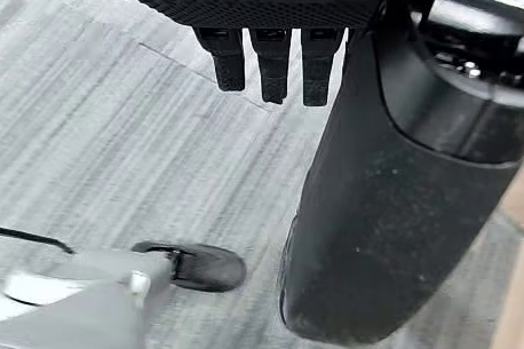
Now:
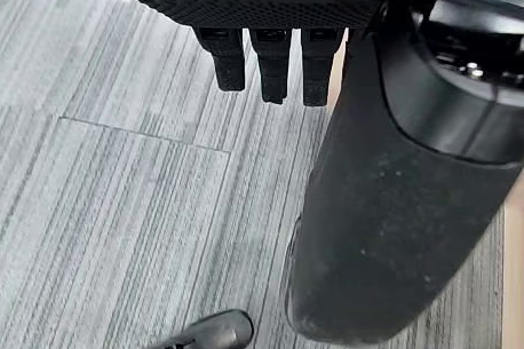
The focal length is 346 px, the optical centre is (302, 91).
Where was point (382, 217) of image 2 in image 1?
on the gripper
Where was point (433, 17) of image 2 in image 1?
on the gripper
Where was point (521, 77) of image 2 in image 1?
on the gripper
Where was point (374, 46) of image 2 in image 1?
on the gripper
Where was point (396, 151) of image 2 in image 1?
on the gripper
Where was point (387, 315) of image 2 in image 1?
on the gripper
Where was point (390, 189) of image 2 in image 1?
on the gripper
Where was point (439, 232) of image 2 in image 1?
on the gripper
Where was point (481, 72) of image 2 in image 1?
on the gripper
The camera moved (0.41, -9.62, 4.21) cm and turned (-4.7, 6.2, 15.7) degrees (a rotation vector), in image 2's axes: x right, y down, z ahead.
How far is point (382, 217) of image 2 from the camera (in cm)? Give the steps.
Same point in image 1: it moves with the camera, so can't triangulate
Depth by eye ~ 6.6 cm
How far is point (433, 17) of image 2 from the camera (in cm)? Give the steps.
Same point in image 1: it moves with the camera, so can't triangulate
Depth by eye ~ 5.8 cm
